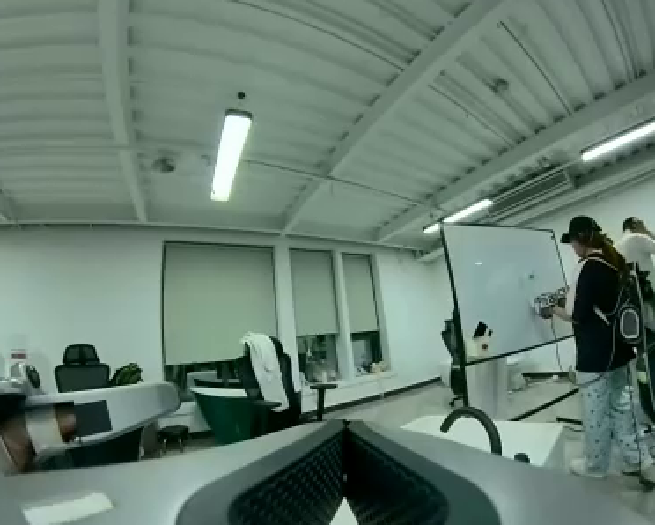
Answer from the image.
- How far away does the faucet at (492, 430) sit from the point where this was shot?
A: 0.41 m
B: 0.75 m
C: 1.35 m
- A
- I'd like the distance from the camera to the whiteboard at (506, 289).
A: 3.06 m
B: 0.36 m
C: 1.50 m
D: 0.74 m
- C
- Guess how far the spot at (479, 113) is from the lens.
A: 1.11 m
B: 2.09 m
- B
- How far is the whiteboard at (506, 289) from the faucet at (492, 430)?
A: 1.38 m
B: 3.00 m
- A
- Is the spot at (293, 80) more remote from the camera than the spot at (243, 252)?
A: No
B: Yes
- A
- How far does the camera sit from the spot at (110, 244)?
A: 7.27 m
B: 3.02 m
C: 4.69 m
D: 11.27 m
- B
